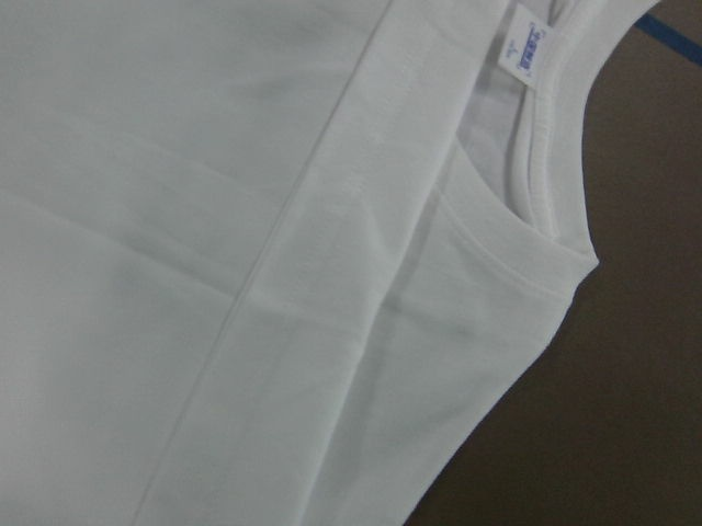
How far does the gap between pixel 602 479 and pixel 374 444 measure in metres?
0.106

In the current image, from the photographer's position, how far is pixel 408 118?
0.726ft

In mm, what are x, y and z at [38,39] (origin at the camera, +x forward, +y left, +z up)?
(197, 123, 87)

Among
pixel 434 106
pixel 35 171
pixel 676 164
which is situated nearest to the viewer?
pixel 35 171

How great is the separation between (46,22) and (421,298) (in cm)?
18.6

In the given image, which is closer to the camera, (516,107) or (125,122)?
(125,122)

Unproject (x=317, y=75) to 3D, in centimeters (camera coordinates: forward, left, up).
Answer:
(21.5, 1.5, 7.9)

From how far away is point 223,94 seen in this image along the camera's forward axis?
208 mm

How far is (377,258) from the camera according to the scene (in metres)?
0.213

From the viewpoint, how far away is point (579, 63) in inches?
9.44

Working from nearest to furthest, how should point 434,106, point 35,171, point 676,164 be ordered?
point 35,171 < point 434,106 < point 676,164

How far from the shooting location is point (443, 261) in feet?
0.717

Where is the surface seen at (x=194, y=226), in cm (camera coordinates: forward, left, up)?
(20.1, 6.3, 1.4)

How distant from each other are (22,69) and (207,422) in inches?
6.07

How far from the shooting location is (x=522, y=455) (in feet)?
0.716

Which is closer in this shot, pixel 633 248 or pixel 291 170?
pixel 291 170

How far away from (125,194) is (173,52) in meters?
0.062

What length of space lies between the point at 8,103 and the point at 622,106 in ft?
0.876

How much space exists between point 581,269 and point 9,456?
0.241 metres

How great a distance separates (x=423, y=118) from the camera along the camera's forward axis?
22.3 centimetres

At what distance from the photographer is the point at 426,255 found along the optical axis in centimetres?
21.7

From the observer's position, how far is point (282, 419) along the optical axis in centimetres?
20.0

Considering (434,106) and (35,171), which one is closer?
(35,171)
